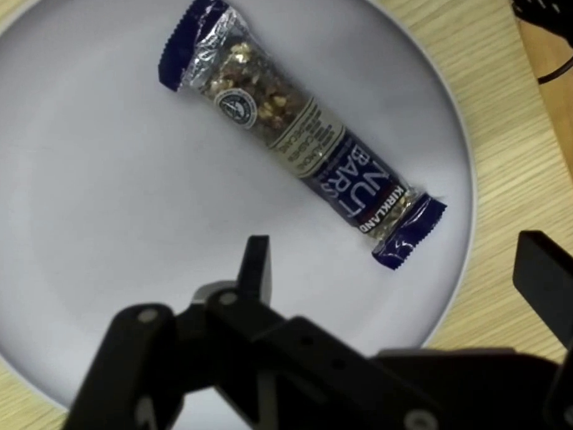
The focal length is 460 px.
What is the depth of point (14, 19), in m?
0.191
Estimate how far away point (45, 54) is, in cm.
20.4
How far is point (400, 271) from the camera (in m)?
0.263
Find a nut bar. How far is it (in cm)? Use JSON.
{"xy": [216, 60], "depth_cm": 20.4}
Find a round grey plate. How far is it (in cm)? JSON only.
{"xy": [110, 191], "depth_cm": 23.0}
